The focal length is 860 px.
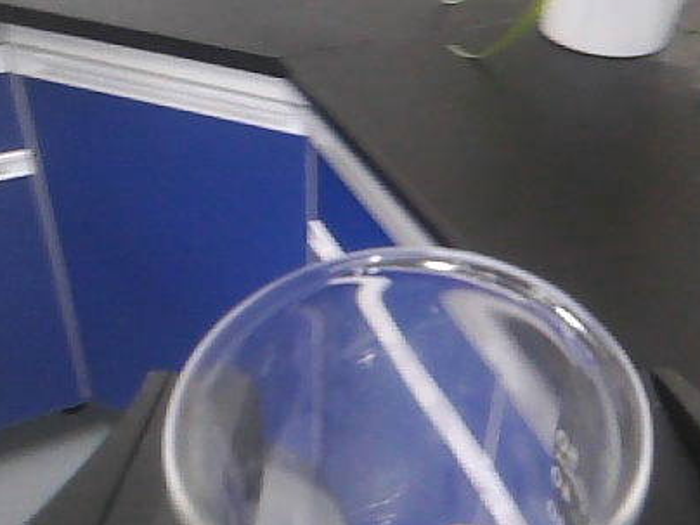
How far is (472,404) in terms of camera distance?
0.398ft

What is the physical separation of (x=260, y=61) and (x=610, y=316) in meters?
0.488

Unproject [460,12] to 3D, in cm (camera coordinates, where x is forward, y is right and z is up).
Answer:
(100.9, 13.1, 29.9)

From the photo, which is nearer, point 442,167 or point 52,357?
point 442,167

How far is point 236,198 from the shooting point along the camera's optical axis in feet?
3.405

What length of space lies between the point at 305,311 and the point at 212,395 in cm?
1.6

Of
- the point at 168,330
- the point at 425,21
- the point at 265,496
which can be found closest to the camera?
the point at 265,496

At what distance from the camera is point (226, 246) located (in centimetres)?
109.2

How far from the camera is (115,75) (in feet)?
3.259

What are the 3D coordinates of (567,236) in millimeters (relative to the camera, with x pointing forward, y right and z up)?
(668, 171, 20)

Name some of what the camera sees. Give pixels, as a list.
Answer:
- beaker (411,411)

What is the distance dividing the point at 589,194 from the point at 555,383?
2.073 feet

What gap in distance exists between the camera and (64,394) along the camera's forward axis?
137.5cm

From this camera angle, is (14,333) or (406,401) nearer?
(406,401)

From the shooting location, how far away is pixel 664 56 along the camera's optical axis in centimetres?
95.3

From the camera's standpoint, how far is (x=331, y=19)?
0.983 m

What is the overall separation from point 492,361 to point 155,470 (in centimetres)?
4.7

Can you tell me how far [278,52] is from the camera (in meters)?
0.908
